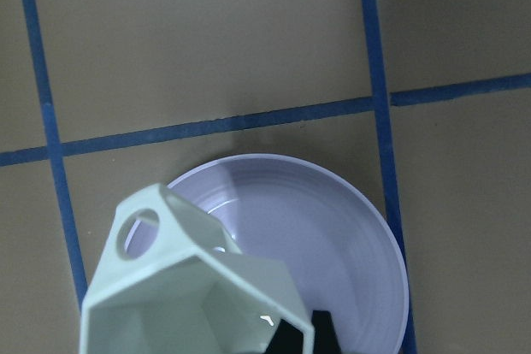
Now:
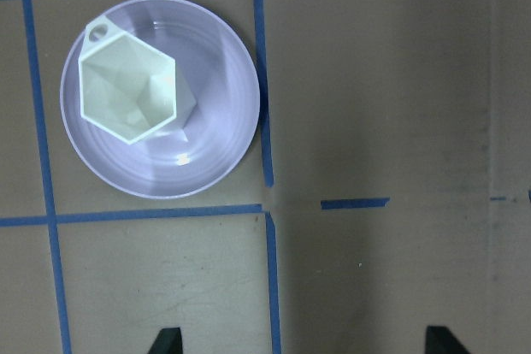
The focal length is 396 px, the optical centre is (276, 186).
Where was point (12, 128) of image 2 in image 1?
[51, 332]
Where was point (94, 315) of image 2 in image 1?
out of view
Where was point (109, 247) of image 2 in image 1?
out of view
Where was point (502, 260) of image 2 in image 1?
out of view
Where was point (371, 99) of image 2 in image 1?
out of view
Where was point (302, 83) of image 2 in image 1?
[455, 242]
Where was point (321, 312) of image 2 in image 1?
out of view
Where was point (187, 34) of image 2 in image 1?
[288, 194]
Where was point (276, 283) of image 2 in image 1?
out of view
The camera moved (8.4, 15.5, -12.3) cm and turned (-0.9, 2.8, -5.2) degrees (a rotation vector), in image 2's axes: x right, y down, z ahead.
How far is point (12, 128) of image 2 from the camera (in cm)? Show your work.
Match in image 1: (51, 332)
Lens distortion: small
With the camera's turn undone = (51, 332) rotated by (0.9, -2.8, 5.2) degrees = (13, 307)
Shift in y = 307 - 128 = 179 px
Pixels from centre = 307 - 186 = 121 px
Depth = (focal length * move down - pixels from centre * move ahead) / shift = (396 * 15.5 - 121 * (-12.3)) / 179 = (6138 - (-1488.3)) / 179 = 7626.3 / 179 = 42.6 cm
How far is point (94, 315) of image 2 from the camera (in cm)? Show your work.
Match in image 1: out of view, so can't triangulate
Estimated depth: about 44.8 cm
